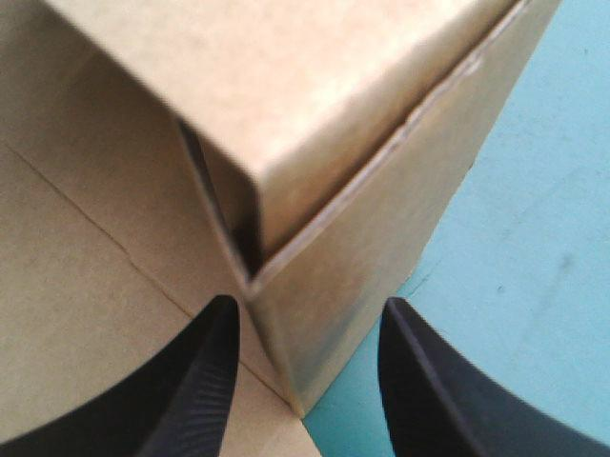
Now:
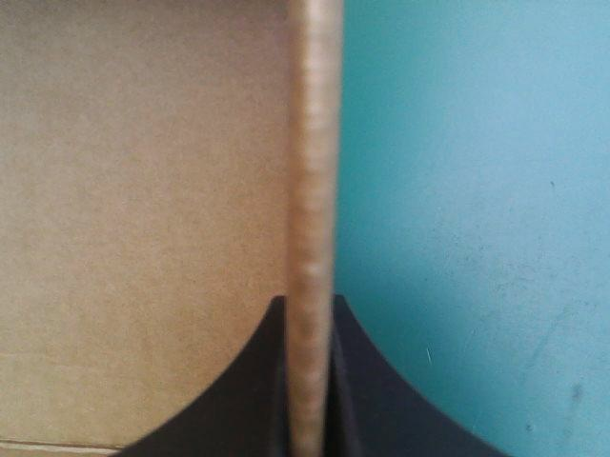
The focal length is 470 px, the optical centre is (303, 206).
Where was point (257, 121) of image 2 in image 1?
out of view
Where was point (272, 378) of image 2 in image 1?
on the gripper
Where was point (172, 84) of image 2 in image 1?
out of view
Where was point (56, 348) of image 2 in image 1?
out of view
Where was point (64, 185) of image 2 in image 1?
out of view
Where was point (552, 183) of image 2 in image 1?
[568, 43]
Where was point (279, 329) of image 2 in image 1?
on the gripper
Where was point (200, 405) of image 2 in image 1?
on the gripper
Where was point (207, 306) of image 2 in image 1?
out of view
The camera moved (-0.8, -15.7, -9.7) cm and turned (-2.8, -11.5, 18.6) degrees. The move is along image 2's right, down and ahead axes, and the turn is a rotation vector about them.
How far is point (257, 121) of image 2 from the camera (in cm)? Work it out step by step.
Same point in image 1: out of view, so can't triangulate
Depth by eye: about 15.8 cm
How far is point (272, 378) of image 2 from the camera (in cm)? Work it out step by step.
Same point in image 1: it moves with the camera, so can't triangulate
Depth by eye: about 8.1 cm
